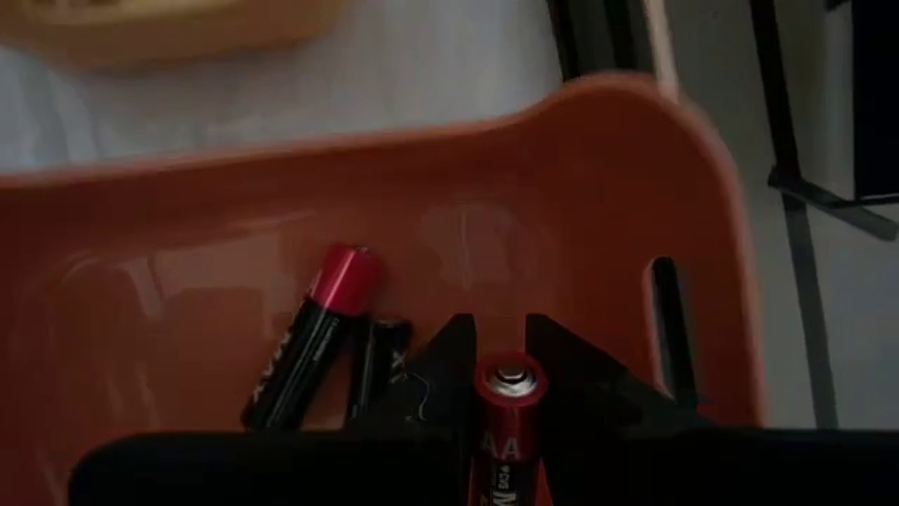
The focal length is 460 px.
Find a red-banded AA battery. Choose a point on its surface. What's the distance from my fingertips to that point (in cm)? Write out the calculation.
Where the fingertips would meet: at (498, 333), depth ≈ 10.9 cm
Red-banded AA battery: at (329, 318), depth ≈ 11.3 cm
Forward = object depth - fingertip depth = 11.3 - 10.9 = 0.4 cm
Right of the fingertips ≈ -4.1 cm
Down from the fingertips ≈ -0.3 cm
Distance = √(forward² + right² + down²) = √(0.4² + (-4.1)² + (-0.3)²) = 4.1 cm
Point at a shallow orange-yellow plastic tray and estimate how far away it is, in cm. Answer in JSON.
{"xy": [520, 211], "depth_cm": 13.0}
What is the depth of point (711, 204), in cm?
8.9
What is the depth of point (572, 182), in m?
0.116
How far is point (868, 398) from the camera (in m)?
1.270
